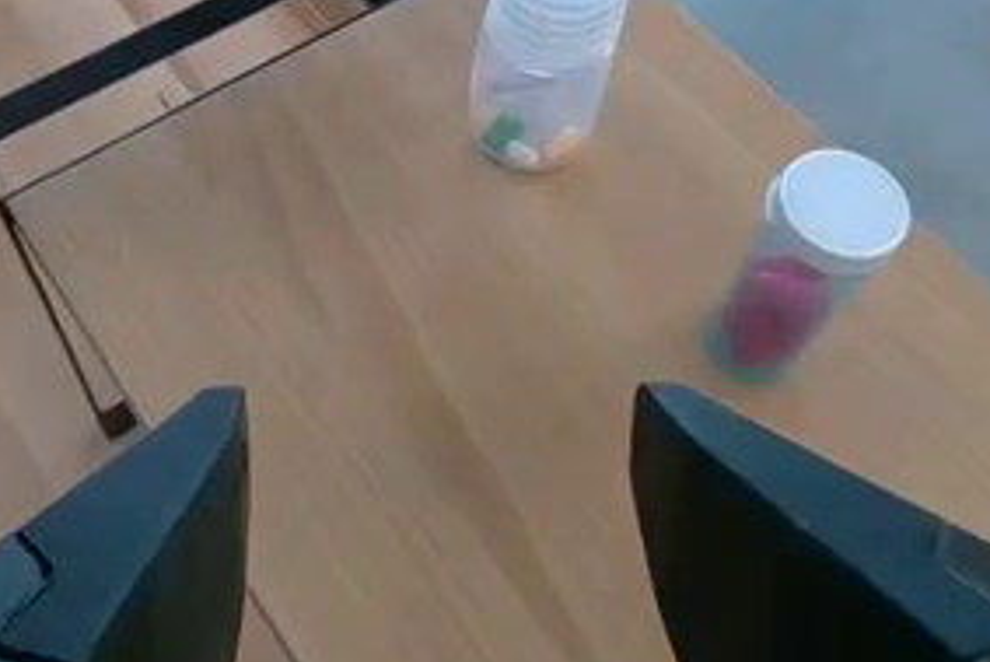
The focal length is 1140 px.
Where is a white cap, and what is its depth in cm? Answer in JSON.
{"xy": [837, 201], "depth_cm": 23.0}
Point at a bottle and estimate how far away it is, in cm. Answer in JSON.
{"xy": [557, 5], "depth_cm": 26.0}
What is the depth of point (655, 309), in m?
0.286
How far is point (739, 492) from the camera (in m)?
0.083
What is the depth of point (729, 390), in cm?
27.5
